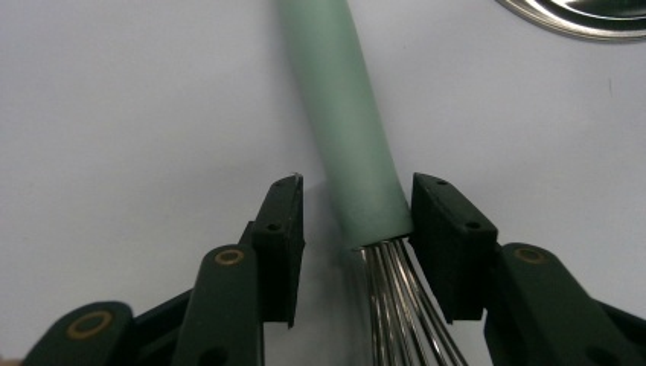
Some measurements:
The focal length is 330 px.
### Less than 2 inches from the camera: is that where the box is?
This photo doesn't show any box.

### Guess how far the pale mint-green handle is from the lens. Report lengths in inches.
about 3.5 inches

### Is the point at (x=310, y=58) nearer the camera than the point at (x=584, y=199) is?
yep

